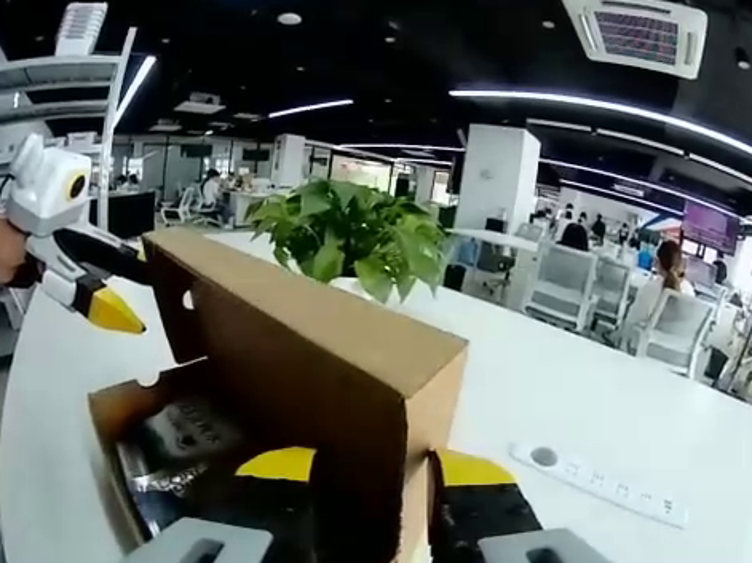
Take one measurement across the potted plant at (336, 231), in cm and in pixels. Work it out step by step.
Physical size ≈ 37.2 cm
Edges: (256, 204), (444, 267)
Size in the image = sqrt((444 - 256)^2 + (267 - 204)^2) = 198 px
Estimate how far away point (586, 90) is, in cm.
269.2
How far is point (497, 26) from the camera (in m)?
2.077
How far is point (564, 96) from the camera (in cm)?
295.8
